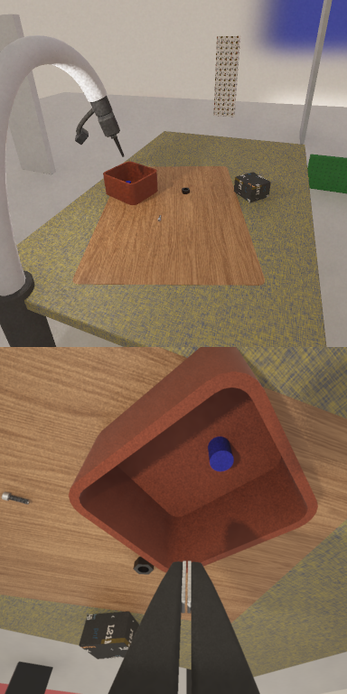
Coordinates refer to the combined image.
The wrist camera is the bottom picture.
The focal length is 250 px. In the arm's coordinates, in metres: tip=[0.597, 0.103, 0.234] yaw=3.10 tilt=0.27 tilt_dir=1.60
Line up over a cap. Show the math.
Cap: pixel (220, 454)
Spot straight below the gripper: (186, 437)
Gap right in the image ≈ 0.029 m
Gap up in the image ≈ -0.002 m
Image right, in the arm's axes = (cos(yaw), sin(yaw)) = (cos(3.10), sin(3.10)) = (-0.999, 0.042)
Image up, in the arm's axes = (-sin(yaw), cos(yaw)) = (-0.042, -0.999)
Move = gap right × image right + gap up × image up = 0.029 × (-0.999, 0.042) + (-0.002) × (-0.042, -0.999) = (-0.029, 0.003) m
Goal = tip + move = (0.597, 0.103) + (-0.029, 0.003) = (0.568, 0.106) m
Distance to move = √((-0.029)² + 0.003²) = 0.029 m
Already lined up (within 0.02 m)? 0.029 ≥ 0.02, so no
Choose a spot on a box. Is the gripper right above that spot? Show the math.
Box: pixel (108, 634)
Spot straight below the gripper: (186, 437)
Gap right in the image ≈ -0.143 m
Gap up in the image ≈ -0.370 m
Image right, in the arm's axes = (cos(yaw), sin(yaw)) = (cos(3.10), sin(3.10)) = (-0.999, 0.042)
Image up, in the arm's axes = (-sin(yaw), cos(yaw)) = (-0.042, -0.999)
Move = gap right × image right + gap up × image up = -0.143 × (-0.999, 0.042) + (-0.370) × (-0.042, -0.999) = (0.158, 0.364) m
Goal = tip + move = (0.597, 0.103) + (0.158, 0.364) = (0.755, 0.467) m
Distance to move = √(0.158² + 0.364²) = 0.397 m
Lined up (within 0.02 m)? 0.397 ≥ 0.02, so no
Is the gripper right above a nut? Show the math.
Nut: pixel (142, 569)
Spot straight below the gripper: (186, 437)
Gap right in the image ≈ -0.065 m
Gap up in the image ≈ -0.207 m
Image right, in the arm's axes = (cos(yaw), sin(yaw)) = (cos(3.10), sin(3.10)) = (-0.999, 0.042)
Image up, in the arm's axes = (-sin(yaw), cos(yaw)) = (-0.042, -0.999)
Move = gap right × image right + gap up × image up = -0.065 × (-0.999, 0.042) + (-0.207) × (-0.042, -0.999) = (0.074, 0.204) m
Goal = tip + move = (0.597, 0.103) + (0.074, 0.204) = (0.671, 0.307) m
Distance to move = √(0.074² + 0.204²) = 0.217 m
Lined up (within 0.02 m)? 0.217 ≥ 0.02, so no
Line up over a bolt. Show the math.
Bolt: pixel (14, 498)
Spot straight below the gripper: (186, 437)
Gap right in the image ≈ -0.191 m
Gap up in the image ≈ -0.071 m
Image right, in the arm's axes = (cos(yaw), sin(yaw)) = (cos(3.10), sin(3.10)) = (-0.999, 0.042)
Image up, in the arm's axes = (-sin(yaw), cos(yaw)) = (-0.042, -0.999)
Move = gap right × image right + gap up × image up = -0.191 × (-0.999, 0.042) + (-0.071) × (-0.042, -0.999) = (0.194, 0.063) m
Goal = tip + move = (0.597, 0.103) + (0.194, 0.063) = (0.791, 0.166) m
Distance to move = √(0.194² + 0.063²) = 0.204 m
Already lined up (within 0.02 m)? 0.204 ≥ 0.02, so no
